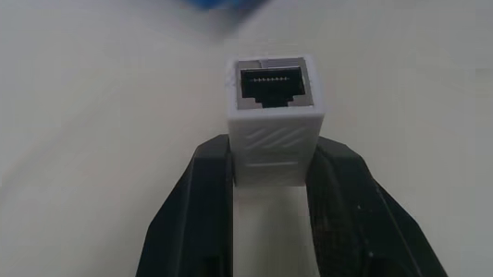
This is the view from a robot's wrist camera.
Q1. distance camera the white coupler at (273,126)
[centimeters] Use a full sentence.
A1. Seen from the camera, the white coupler at (273,126) lies at a depth of 8.0 cm.

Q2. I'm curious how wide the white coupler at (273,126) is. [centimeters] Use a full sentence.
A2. The real-world width of the white coupler at (273,126) is close to 2.0 cm.

